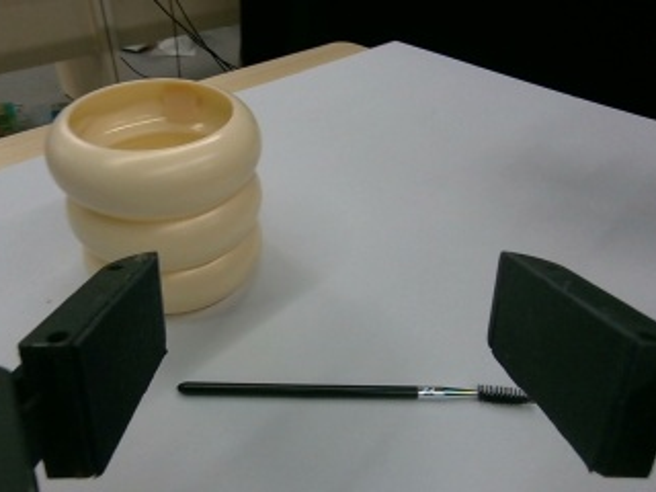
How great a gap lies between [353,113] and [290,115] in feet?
0.22

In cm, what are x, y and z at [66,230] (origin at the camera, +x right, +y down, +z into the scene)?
(-17.4, -1.0, 28.2)

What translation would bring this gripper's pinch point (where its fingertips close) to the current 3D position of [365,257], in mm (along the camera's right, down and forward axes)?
(23, 0, 179)

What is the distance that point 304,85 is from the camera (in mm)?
503

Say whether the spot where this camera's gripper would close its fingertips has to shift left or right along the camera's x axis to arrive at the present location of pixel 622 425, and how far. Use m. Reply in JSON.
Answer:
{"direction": "right", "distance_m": 0.045}

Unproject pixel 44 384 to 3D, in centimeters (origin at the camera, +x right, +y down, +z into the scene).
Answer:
(-4.2, 2.1, 6.3)

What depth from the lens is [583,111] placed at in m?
0.51

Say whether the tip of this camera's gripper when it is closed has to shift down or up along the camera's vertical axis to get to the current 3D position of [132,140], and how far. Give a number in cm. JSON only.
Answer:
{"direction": "up", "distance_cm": 6.9}

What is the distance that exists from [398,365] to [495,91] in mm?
420

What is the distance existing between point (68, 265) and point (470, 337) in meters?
0.24

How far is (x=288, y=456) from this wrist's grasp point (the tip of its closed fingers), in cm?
11.4

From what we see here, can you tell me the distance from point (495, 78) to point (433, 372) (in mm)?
460

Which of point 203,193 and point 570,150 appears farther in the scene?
point 570,150

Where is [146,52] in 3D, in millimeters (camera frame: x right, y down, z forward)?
(-964, -1030, 2286)

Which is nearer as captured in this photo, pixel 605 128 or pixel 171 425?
pixel 171 425

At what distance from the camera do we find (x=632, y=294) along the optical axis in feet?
0.96

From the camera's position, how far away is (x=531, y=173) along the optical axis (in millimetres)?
396

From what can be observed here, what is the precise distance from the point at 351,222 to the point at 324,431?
6.15 inches

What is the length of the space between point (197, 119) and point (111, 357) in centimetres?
21.0

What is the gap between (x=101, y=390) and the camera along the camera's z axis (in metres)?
0.07

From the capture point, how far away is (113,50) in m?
1.51

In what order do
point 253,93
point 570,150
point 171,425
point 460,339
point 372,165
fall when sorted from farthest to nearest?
point 253,93, point 570,150, point 372,165, point 460,339, point 171,425

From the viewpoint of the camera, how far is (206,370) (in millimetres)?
216

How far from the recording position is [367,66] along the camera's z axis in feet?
1.85

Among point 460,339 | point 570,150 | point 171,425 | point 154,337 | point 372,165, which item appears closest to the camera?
point 154,337

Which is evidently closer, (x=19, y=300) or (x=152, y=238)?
(x=152, y=238)

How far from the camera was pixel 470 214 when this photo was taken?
34.0cm
